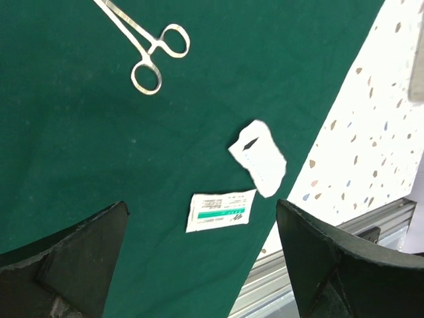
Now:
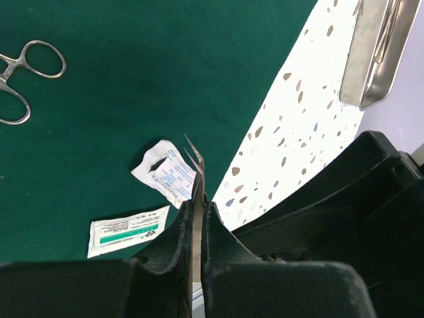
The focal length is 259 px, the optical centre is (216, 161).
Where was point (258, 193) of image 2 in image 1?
[331, 191]
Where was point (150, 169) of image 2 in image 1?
[243, 148]
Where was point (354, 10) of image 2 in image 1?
[420, 9]
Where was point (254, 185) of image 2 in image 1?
[328, 182]
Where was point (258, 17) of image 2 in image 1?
[335, 12]
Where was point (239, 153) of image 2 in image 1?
[316, 145]
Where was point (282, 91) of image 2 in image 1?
[354, 85]
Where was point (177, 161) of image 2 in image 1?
[267, 143]
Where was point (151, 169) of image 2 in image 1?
[244, 148]
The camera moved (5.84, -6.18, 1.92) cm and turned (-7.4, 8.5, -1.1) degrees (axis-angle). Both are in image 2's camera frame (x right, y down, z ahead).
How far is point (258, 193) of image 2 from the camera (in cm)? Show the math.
Same point in image 1: (331, 191)
Lens distortion: small
Corrected for the turn = (331, 191) rotated by (7.4, -8.5, 1.1) degrees = (287, 158)
Shift in y = 158 − 193 = -35 px
Pixels from centre = 158 − 161 = -3 px
Depth = (focal length × move down − pixels from centre × move ahead) / shift = (259 × (-6.18) − (-3) × 1.92) / (-35) = (-1600.62 − (-5.76)) / (-35) = -1594.86 / (-35) = 45.6 cm
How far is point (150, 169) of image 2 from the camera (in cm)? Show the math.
Same point in image 1: (243, 148)
Lens distortion: small
Corrected for the turn = (243, 148) rotated by (7.4, -8.5, 1.1) degrees = (205, 114)
Shift in x = 205 − 150 = 55 px
Pixels from centre = 205 − 216 = -11 px
Depth = (focal length × move right − pixels from centre × move ahead) / shift = (259 × 5.84 − (-11) × 1.92) / 55 = (1512.56 − (-21.12)) / 55 = 1533.68 / 55 = 27.9 cm
